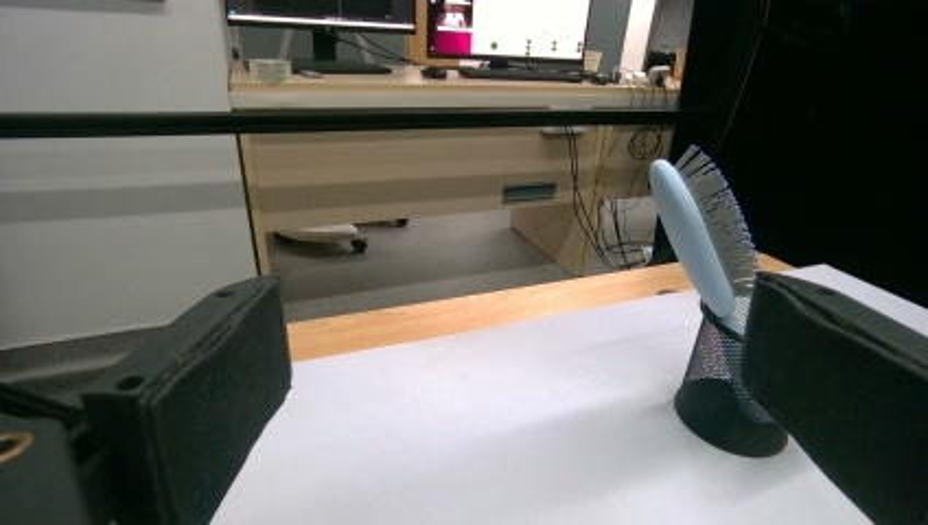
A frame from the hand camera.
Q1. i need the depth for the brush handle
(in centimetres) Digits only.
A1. 29.1

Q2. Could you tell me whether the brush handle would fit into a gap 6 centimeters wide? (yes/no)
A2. yes

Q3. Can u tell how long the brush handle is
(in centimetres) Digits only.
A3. 11.6

